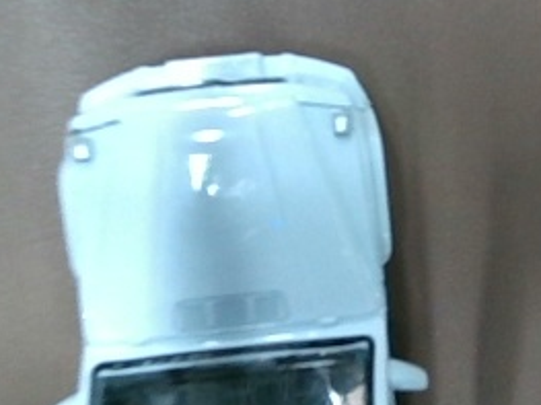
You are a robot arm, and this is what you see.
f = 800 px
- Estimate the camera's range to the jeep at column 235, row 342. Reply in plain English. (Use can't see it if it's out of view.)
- Approximately 127 mm.
